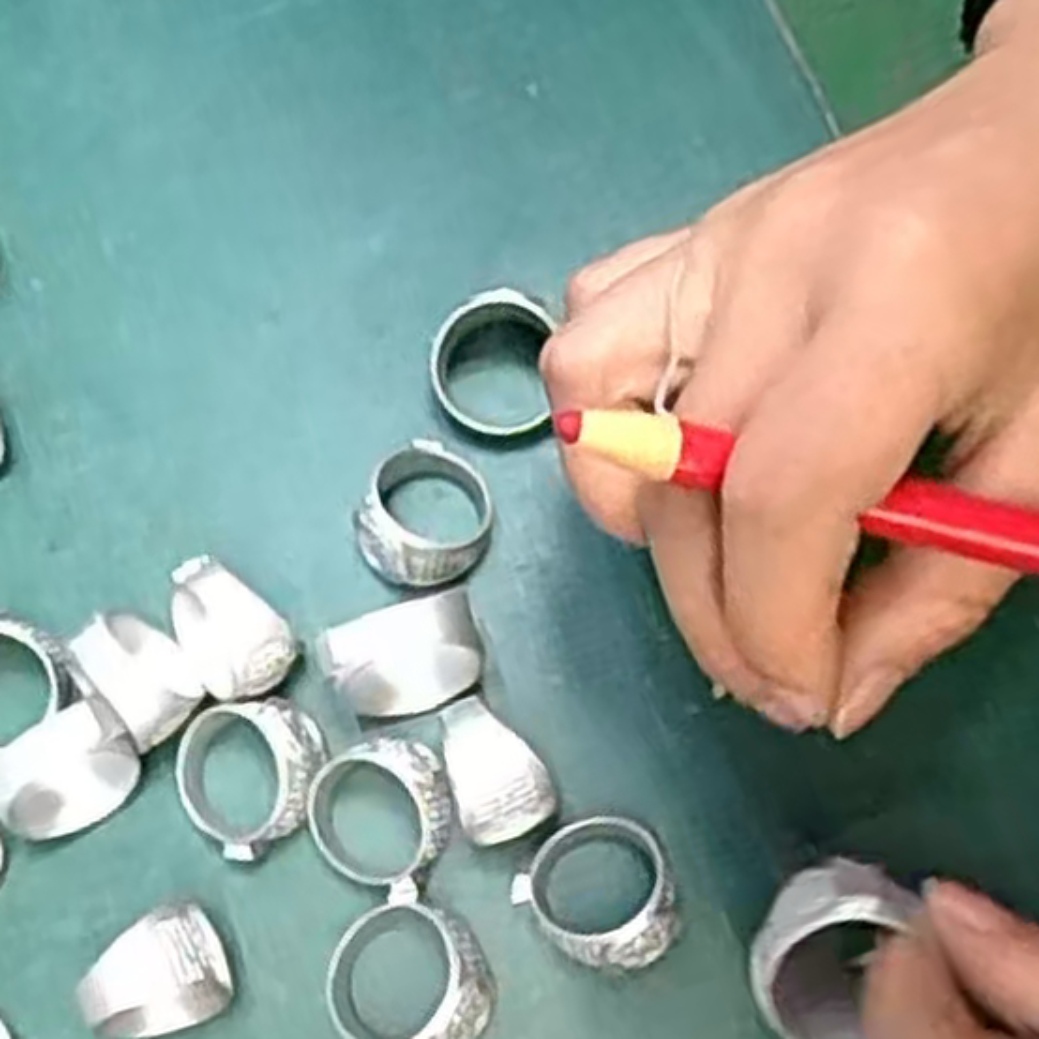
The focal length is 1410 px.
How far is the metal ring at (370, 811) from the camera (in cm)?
24.7
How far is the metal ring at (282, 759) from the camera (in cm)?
25.2
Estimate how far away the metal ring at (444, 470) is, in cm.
26.4
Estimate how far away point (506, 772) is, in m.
0.24
